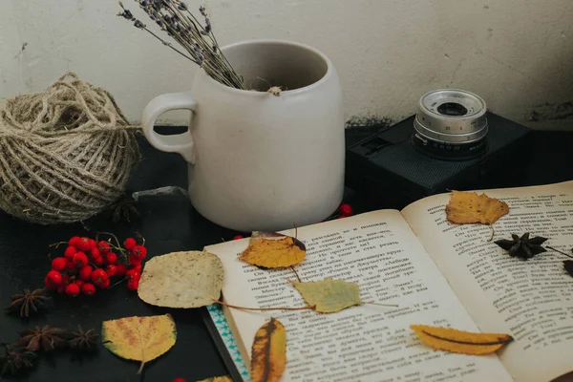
- how long is the yellow autumn leaf at [460, 340] actually, not in the image
[a] 1.3 in [b] 2.2 in
- b
- Which object is physically larger, the red rowan berry cluster or the black camera body?
[a] the black camera body [b] the red rowan berry cluster
- a
- the vintage camera lens how wide
[a] 1.8 in [b] 3.9 in
- a
